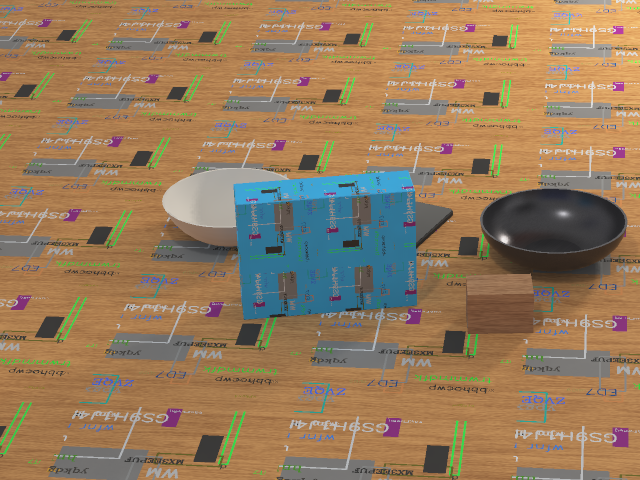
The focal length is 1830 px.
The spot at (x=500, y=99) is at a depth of 2.90 m.
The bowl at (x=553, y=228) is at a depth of 2.47 m.
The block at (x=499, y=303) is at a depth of 2.22 m.
